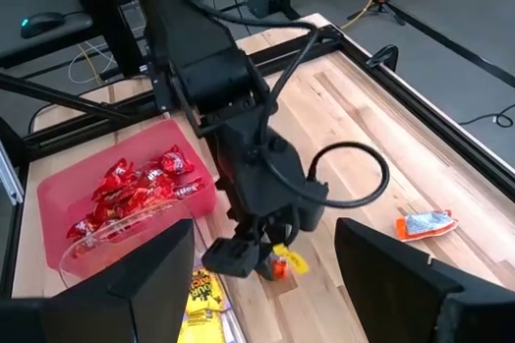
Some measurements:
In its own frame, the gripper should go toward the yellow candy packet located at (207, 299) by 0.052 metres to the left and 0.237 metres down.
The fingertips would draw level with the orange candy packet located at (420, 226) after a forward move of 0.269 metres.
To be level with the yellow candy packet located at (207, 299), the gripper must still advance 0.234 metres.
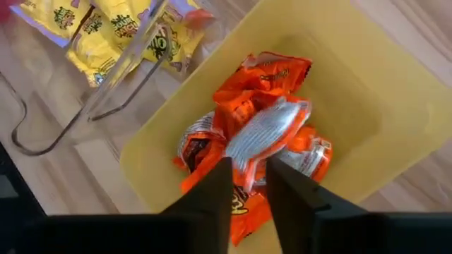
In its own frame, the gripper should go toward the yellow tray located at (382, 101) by 0.109 metres to the right and 0.011 metres up.
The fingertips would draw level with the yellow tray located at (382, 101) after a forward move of 0.079 metres.
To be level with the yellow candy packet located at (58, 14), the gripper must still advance 0.182 metres.
